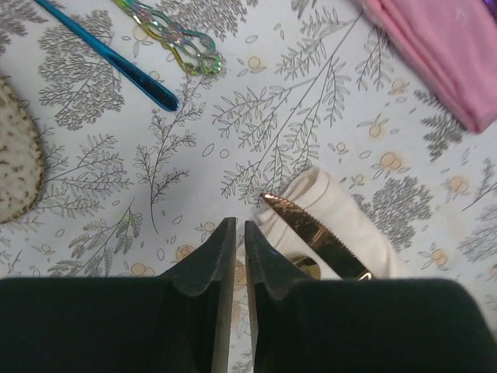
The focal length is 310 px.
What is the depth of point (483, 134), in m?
0.221
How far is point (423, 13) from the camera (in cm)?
17.7
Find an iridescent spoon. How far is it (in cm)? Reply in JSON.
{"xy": [175, 38], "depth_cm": 18.6}
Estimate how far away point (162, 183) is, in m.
0.213
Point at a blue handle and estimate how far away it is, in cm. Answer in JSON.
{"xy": [152, 88], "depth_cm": 19.3}
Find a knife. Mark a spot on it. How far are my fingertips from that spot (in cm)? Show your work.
Where the fingertips would meet: at (239, 226), depth ≈ 14.9 cm
Knife: at (318, 237), depth ≈ 21.6 cm
Ahead = object depth - fingertip depth = 21.6 - 14.9 = 6.7 cm
Right of the fingertips ≈ 5.5 cm
Down from the fingertips ≈ 1.6 cm
Total distance = sqrt(ahead^2 + right^2 + down^2) = sqrt(6.7^2 + 5.5^2 + 1.6^2) = 8.8 cm
